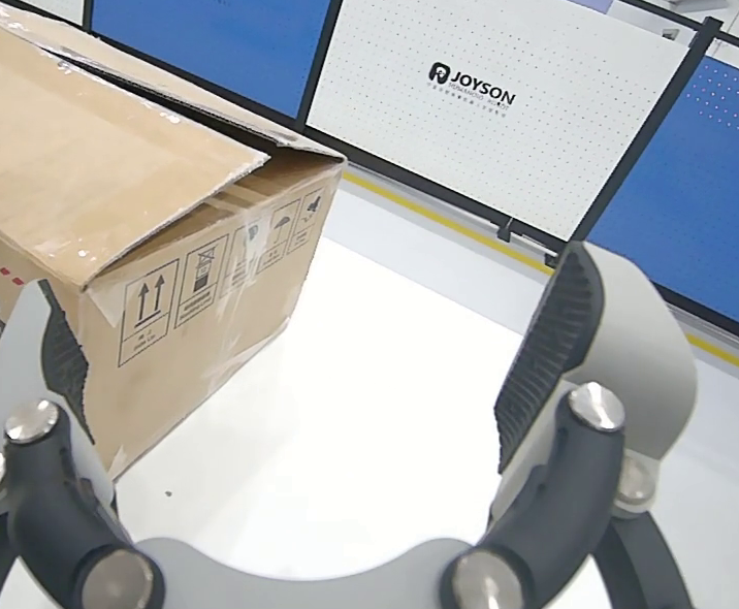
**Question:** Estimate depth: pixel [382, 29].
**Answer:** About 2.285 m

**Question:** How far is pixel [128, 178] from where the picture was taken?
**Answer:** About 0.214 m

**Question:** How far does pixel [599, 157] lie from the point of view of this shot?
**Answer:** About 2.308 m

